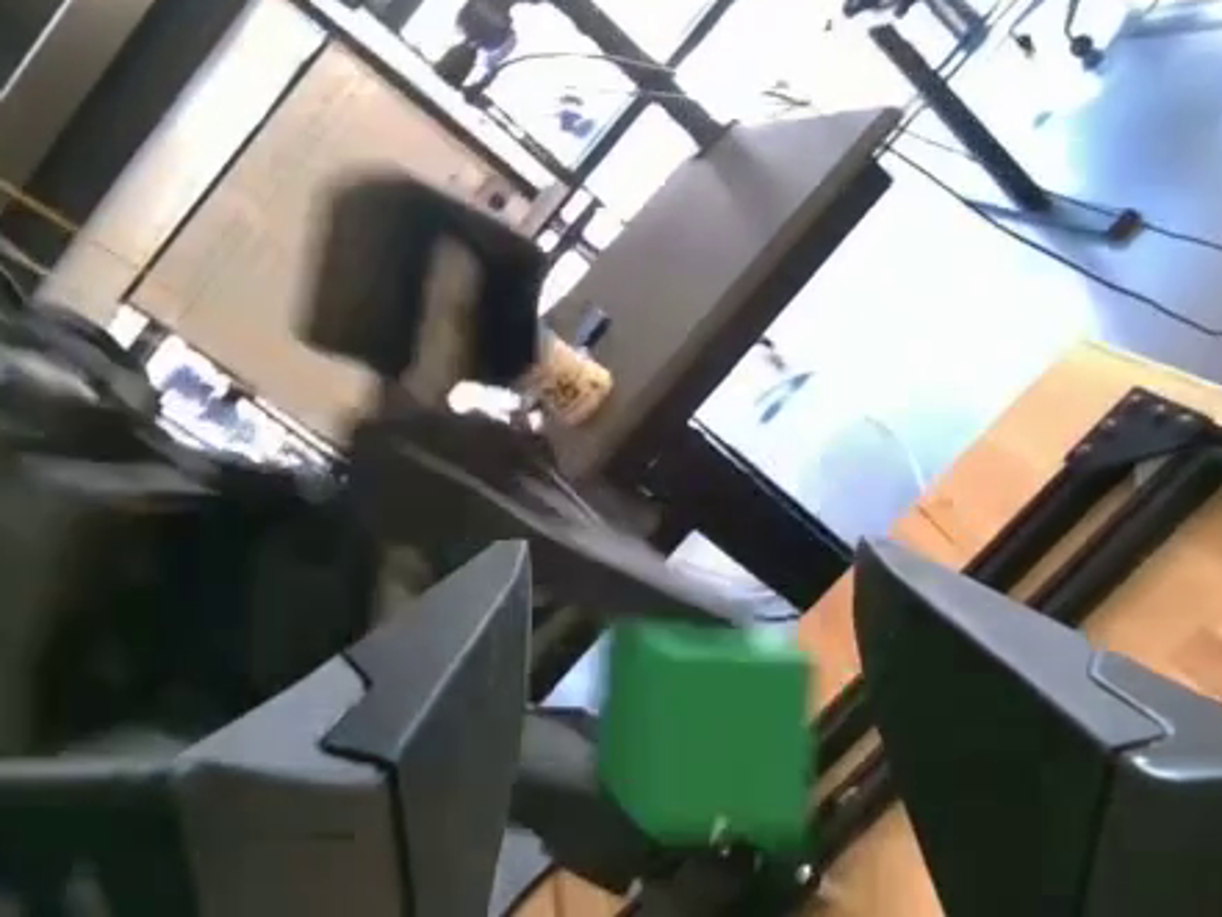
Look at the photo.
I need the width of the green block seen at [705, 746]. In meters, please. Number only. 0.04
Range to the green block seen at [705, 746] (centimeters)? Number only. 15
